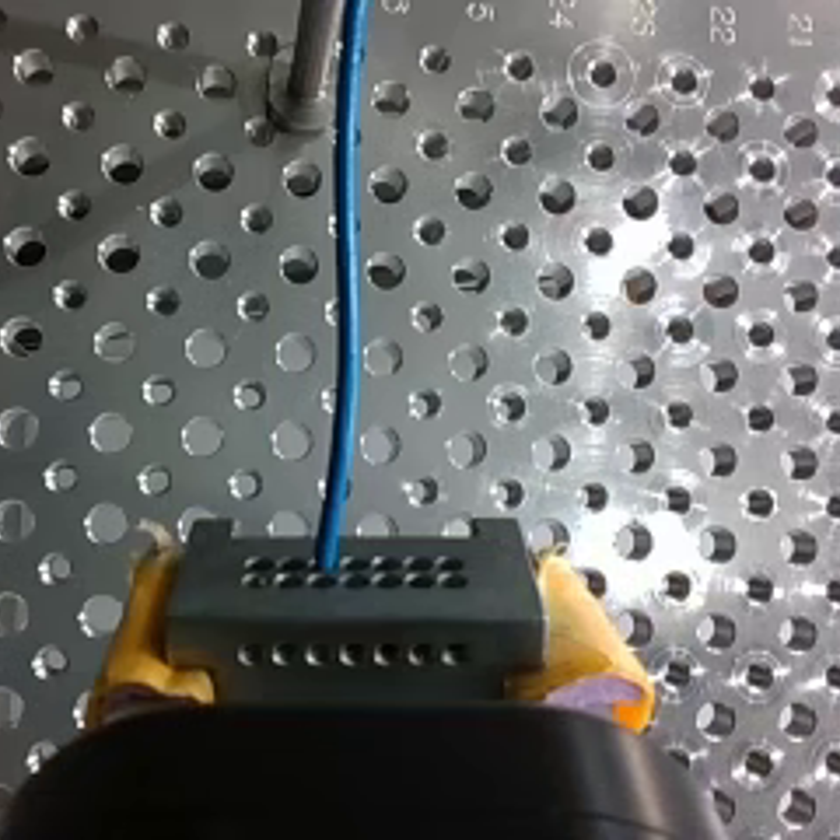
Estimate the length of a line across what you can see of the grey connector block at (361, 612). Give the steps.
Real size ≈ 4.1 cm
Opposite edges: (169, 615), (540, 611)
Size in pixels = sqrt((540 - 169)^2 + (615 - 611)^2) = 371 px
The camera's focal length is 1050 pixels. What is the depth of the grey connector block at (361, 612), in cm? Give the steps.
Distance = focal length * real size / size in pixels = 1050 * 4.1 / 371 = 11.6 cm
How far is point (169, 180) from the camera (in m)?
0.237
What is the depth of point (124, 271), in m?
0.237
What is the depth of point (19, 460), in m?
0.229
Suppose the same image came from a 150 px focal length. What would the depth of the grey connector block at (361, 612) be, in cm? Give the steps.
Distance = focal length * real size / size in pixels = 150 * 4.1 / 371 = 1.7 cm
